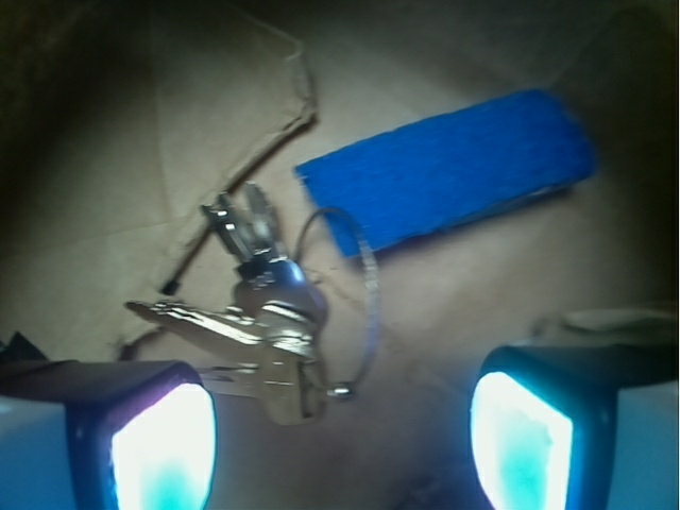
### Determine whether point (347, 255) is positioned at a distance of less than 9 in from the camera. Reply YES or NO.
YES

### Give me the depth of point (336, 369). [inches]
~4.3 in

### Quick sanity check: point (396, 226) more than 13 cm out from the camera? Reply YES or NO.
NO

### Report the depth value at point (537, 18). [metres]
~0.083 m

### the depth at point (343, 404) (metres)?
~0.108 m

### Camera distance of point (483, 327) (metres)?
~0.103 m

